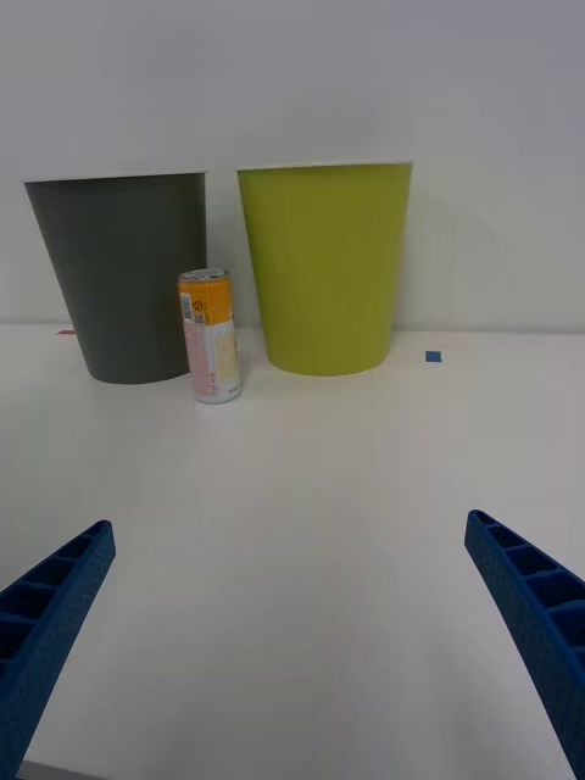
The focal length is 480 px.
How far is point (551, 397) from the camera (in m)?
0.493
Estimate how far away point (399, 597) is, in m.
0.274
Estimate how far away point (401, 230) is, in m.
0.537
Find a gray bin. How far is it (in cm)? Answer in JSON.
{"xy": [121, 274], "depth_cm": 50.6}
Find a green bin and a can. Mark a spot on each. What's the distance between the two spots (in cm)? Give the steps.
Green bin: at (326, 262), depth ≈ 50.4 cm
Can: at (210, 335), depth ≈ 47.8 cm
Gap across the image ≈ 14.2 cm
Depth gap = 50.4 − 47.8 = 2.6 cm
Straight-line distance = √(gap across the image² + depth gap²) = √(14.2² + 2.6²) = 14.4 cm
